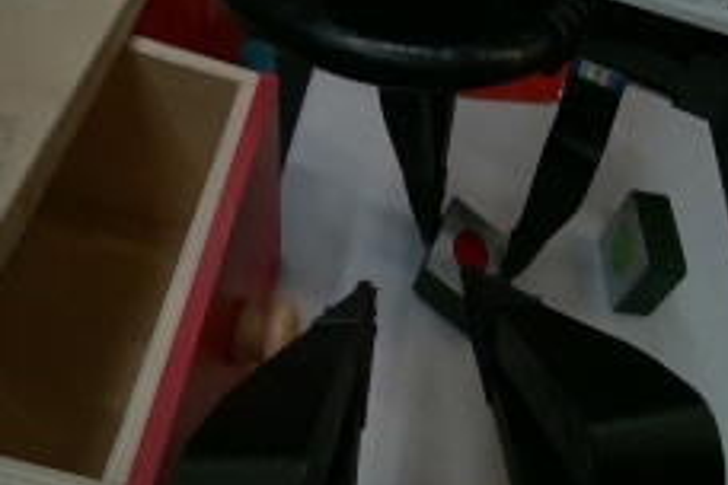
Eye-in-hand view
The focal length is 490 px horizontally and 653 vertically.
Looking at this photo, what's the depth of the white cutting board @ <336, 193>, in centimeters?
Roughly 26.9 cm.

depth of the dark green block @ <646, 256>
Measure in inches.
Roughly 9.3 in.

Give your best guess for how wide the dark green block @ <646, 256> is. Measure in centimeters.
Something like 3.8 cm.

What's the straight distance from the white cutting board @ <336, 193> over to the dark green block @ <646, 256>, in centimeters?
About 15.9 cm.

